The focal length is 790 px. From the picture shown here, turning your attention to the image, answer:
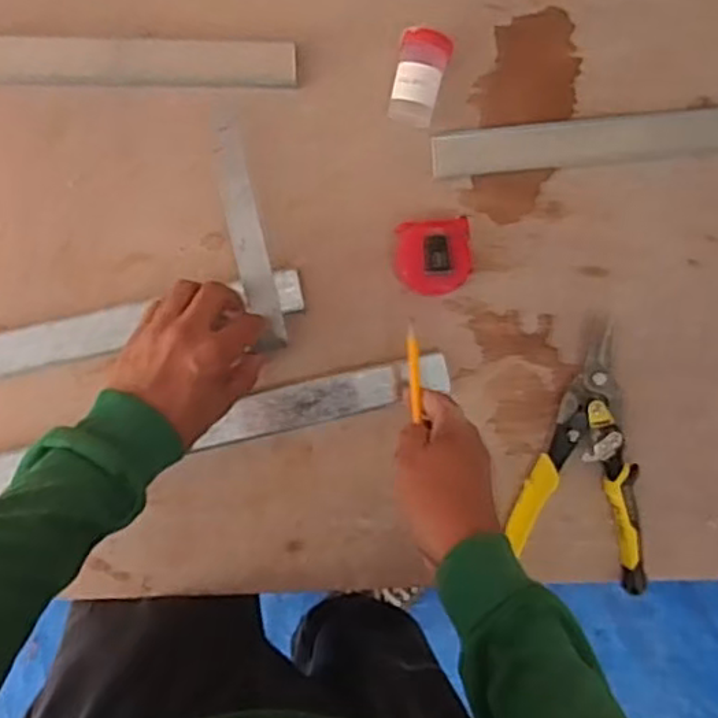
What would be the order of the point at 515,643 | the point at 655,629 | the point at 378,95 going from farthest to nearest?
the point at 655,629 > the point at 378,95 > the point at 515,643

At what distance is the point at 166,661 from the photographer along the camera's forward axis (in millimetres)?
595

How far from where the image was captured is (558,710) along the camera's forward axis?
0.420 meters

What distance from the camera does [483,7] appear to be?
2.173ft

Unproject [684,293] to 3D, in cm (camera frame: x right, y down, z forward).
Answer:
(28.7, -5.7, 68.2)

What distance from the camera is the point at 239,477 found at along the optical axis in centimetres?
66.6

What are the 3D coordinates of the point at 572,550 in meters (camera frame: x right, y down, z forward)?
(0.186, 0.166, 0.682)

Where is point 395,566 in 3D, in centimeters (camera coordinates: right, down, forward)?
(3.2, 17.9, 68.1)

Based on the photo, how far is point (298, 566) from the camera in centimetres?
67.0

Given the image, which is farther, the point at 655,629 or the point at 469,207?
the point at 655,629

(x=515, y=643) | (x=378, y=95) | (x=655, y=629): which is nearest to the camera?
(x=515, y=643)

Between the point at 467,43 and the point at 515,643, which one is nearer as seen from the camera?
the point at 515,643

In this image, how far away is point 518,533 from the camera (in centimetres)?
66.7

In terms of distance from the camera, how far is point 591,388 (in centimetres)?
66.8

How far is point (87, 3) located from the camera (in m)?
0.650

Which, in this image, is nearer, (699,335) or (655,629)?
(699,335)

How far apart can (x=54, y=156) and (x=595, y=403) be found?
1.599 feet

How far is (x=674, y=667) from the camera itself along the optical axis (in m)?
1.384

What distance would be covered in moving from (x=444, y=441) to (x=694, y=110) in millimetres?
388

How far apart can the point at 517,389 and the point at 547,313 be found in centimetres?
7.1

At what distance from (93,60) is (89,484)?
13.29 inches

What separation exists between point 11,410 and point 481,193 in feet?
1.405

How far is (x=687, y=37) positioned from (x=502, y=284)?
269 mm
